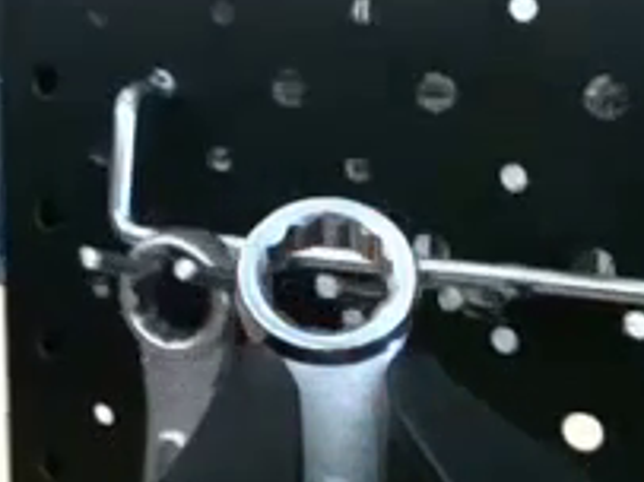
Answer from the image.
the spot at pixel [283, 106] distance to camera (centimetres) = 17.8
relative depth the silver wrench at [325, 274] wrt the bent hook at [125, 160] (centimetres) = -7.0
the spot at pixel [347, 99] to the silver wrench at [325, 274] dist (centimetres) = 7.1
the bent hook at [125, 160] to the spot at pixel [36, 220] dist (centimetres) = 3.4
